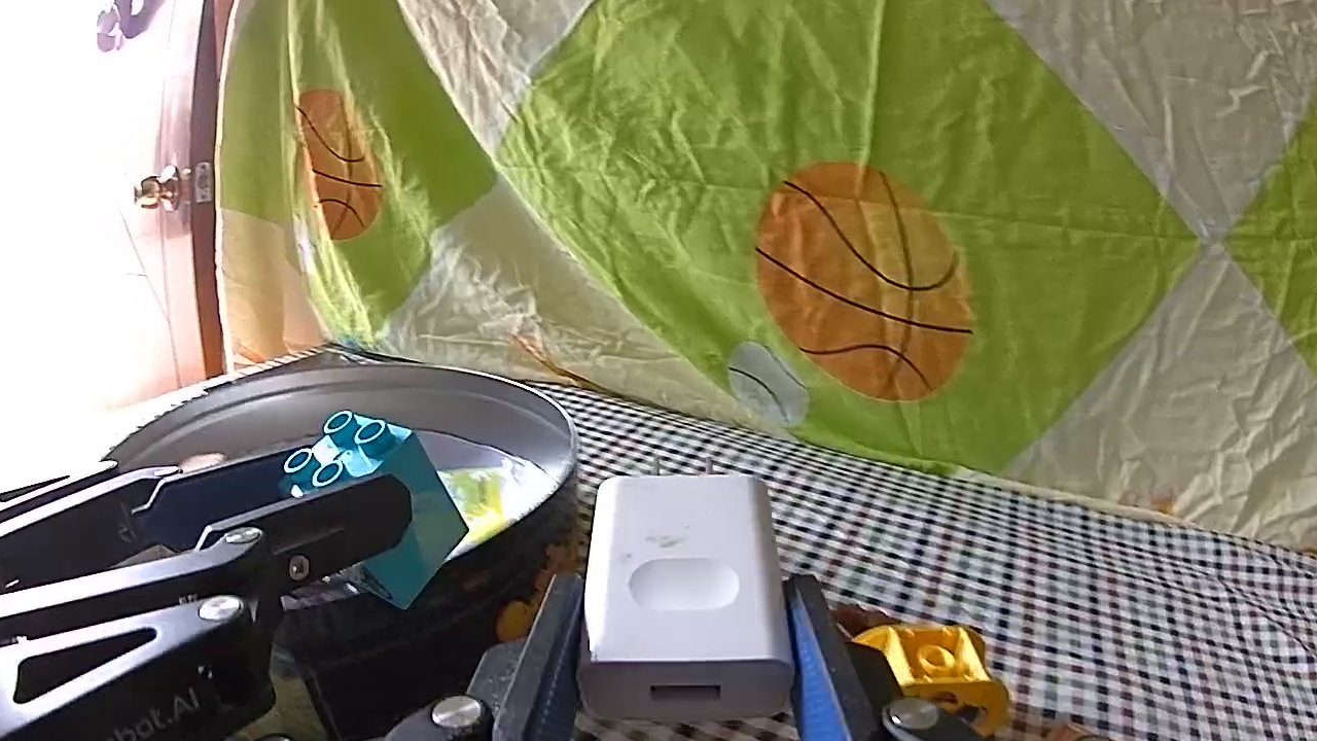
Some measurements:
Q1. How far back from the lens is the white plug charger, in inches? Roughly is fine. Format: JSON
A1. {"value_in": 4}

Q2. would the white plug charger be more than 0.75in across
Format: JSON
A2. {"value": true}

